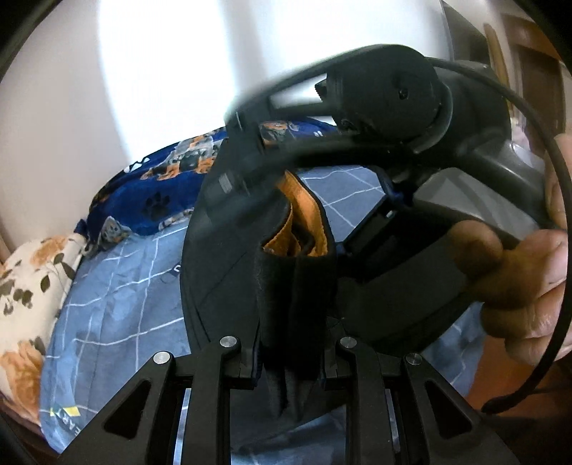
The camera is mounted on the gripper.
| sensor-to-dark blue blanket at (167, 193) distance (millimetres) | 452 |
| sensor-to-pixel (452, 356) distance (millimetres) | 157 |
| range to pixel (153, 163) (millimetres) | 503 |
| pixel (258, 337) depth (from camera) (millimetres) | 82 |
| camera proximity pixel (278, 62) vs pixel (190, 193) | pixel (190, 193) |
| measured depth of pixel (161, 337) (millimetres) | 242 |
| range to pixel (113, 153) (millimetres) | 478 |
